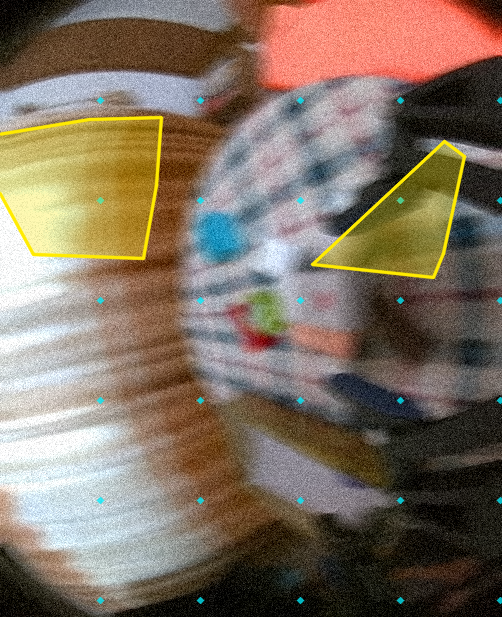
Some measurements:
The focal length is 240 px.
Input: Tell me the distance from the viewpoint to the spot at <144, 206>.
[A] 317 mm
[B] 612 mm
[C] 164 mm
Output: [B]
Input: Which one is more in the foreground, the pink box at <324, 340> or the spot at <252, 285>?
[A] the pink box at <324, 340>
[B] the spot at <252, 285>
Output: [A]
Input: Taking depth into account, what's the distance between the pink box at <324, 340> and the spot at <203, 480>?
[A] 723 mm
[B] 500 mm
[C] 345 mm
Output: [A]
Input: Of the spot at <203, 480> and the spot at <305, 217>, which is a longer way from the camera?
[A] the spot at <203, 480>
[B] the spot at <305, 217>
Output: [A]
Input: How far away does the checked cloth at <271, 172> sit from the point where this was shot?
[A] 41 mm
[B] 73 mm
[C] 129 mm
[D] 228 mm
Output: [D]
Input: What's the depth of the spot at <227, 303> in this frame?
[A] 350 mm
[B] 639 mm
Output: [A]
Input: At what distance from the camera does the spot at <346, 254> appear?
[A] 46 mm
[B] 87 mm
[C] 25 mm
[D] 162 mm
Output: [D]
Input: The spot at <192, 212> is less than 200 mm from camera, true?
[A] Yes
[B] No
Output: [B]
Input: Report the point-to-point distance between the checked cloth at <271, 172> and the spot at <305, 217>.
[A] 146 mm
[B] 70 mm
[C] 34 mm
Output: [B]
